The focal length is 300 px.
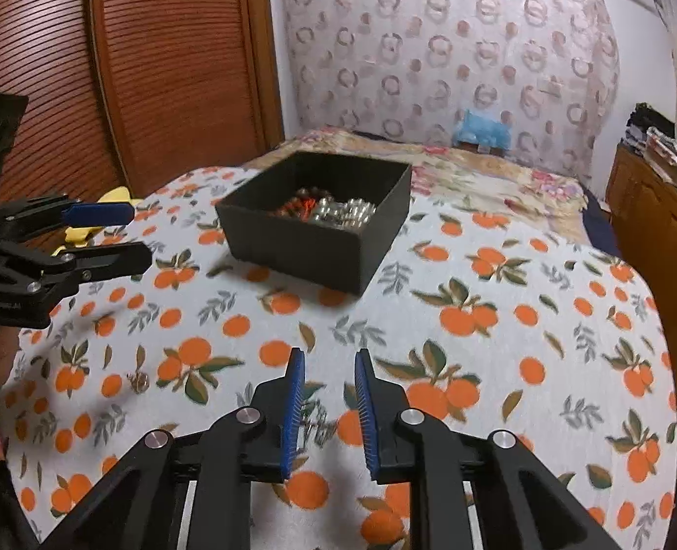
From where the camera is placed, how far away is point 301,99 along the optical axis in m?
2.069

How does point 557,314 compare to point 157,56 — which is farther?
point 157,56

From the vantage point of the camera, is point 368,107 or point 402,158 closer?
point 402,158

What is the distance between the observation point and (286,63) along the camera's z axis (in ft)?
6.138

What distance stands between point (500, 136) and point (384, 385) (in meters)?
2.023

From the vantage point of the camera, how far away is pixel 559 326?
18.2cm

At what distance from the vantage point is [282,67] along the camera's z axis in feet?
6.187

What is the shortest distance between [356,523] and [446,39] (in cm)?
217.0

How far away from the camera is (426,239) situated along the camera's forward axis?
0.874 ft

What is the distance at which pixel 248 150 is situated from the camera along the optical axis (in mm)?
1267

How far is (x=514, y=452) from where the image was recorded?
5.9 cm

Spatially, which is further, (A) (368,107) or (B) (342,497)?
(A) (368,107)

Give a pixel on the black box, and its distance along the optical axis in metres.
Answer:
(312, 249), 0.207 metres

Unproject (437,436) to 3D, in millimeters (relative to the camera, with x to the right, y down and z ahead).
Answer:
(27, 43, 70)

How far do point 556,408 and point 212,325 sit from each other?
0.244 meters

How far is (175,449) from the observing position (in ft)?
0.197

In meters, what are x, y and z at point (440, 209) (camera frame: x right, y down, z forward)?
(0.109, -0.069, 0.302)

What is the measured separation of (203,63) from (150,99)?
285 millimetres
